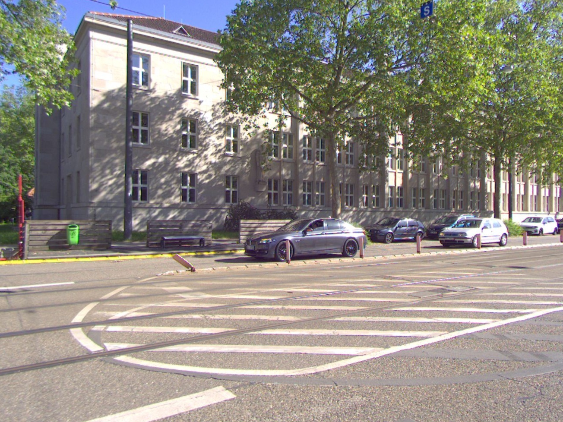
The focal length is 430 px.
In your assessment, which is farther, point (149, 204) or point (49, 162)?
point (49, 162)

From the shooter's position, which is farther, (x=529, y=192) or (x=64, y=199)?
(x=529, y=192)

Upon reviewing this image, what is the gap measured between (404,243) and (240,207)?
10883 mm

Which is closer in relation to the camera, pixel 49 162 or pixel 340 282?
pixel 340 282

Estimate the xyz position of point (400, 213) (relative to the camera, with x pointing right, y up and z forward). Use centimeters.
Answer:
(1121, -26, 4040)

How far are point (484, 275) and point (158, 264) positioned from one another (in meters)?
9.30

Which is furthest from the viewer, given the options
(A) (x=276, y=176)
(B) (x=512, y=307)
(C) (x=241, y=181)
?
(A) (x=276, y=176)

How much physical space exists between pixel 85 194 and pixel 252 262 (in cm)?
1613

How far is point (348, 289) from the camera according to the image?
8.58m

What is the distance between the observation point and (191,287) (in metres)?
8.76

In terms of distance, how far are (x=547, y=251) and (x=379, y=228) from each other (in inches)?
365

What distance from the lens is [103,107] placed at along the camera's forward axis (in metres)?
25.2

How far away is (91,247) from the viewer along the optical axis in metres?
17.2

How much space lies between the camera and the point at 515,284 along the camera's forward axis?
9250 mm

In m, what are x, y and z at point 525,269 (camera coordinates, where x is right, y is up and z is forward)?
(6.65, -1.52, 11.65)

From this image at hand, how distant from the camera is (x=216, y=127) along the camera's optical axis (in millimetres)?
29470

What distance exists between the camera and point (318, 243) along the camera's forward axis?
49.7ft

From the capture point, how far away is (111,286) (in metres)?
8.79

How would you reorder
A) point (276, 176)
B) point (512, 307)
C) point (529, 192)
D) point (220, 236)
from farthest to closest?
point (529, 192)
point (276, 176)
point (220, 236)
point (512, 307)

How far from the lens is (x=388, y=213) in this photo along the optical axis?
39.5 meters

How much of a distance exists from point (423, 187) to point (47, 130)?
3477cm

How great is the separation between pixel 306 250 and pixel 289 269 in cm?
320

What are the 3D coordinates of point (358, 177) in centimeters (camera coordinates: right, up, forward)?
(678, 281, 3739)
